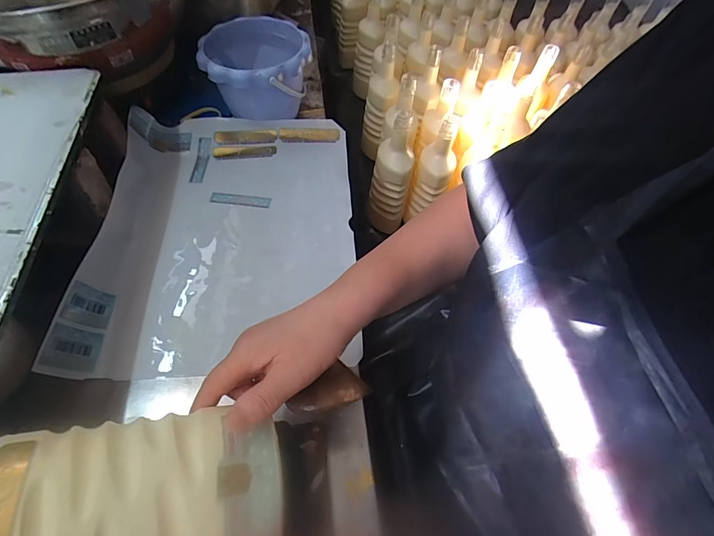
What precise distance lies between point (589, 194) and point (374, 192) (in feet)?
1.77

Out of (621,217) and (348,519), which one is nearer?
(621,217)

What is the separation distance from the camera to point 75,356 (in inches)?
15.33

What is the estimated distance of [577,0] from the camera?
952mm

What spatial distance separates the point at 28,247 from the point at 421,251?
1.109 ft

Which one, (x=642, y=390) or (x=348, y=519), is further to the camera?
(x=348, y=519)

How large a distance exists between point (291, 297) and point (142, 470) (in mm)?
242

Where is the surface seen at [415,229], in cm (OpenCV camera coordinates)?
(5.4, -3.6, 35.7)

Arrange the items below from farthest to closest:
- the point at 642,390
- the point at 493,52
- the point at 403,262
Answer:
the point at 493,52 → the point at 403,262 → the point at 642,390

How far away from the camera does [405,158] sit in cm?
68.7

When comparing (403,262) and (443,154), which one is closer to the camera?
(403,262)

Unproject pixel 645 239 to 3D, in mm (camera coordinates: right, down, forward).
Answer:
(153, -15, 204)

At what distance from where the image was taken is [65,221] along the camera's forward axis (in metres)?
0.47

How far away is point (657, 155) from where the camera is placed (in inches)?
8.19

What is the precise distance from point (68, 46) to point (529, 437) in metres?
0.60

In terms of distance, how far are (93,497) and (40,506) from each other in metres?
0.02

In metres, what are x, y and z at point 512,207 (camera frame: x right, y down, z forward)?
(0.121, -0.047, 0.300)

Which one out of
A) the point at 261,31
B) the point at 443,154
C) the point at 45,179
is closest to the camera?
the point at 45,179

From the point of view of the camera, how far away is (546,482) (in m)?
0.22

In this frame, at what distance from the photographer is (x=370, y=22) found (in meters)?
0.93

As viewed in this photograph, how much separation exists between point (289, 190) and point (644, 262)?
0.43 m

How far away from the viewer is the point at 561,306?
224 millimetres

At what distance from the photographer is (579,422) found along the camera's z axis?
21.8 cm
